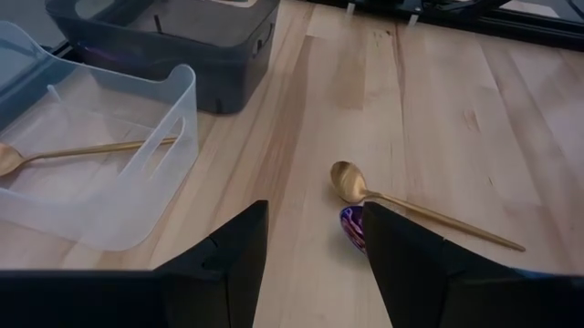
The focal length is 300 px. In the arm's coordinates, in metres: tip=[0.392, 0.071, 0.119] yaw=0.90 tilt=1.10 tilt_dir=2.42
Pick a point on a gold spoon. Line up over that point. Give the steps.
Gold spoon: pixel (348, 178)
Spot straight below the gripper: (294, 318)
Gap right in the picture ≈ 0.045 m
Gap up in the picture ≈ 0.107 m
Picture right, in the arm's axes = (cos(yaw), sin(yaw)) = (cos(0.90), sin(0.90)) = (0.622, 0.783)
Picture up, in the arm's axes = (-sin(yaw), cos(yaw)) = (-0.783, 0.622)
Move = gap right × picture right + gap up × picture up = 0.045 × (0.622, 0.783) + 0.107 × (-0.783, 0.622) = (-0.056, 0.102) m
Target = tip + move = (0.392, 0.071) + (-0.056, 0.102) = (0.336, 0.173) m
Length of the move = √((-0.056)² + 0.102²) = 0.116 m
Lined up to begin with (within 0.02 m)? 0.116 ≥ 0.02, so no
